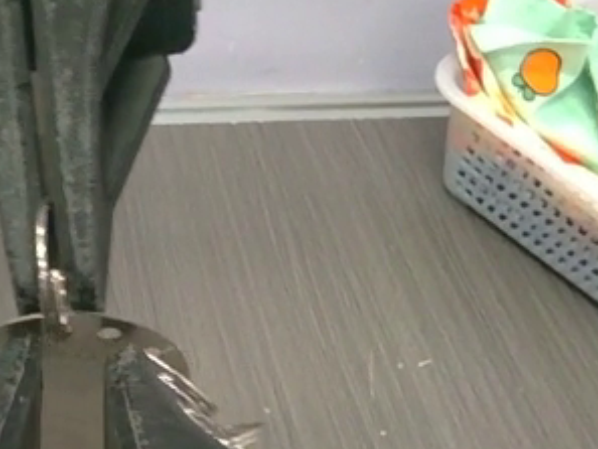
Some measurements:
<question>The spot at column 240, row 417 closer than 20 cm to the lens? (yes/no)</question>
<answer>no</answer>
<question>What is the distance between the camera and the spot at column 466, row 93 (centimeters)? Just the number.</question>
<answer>65.1</answer>
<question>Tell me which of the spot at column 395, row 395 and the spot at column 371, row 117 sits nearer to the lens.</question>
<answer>spot at column 395, row 395</answer>
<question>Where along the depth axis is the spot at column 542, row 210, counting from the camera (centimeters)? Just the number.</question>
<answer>66.5</answer>
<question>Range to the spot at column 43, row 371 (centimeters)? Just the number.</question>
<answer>13.4</answer>
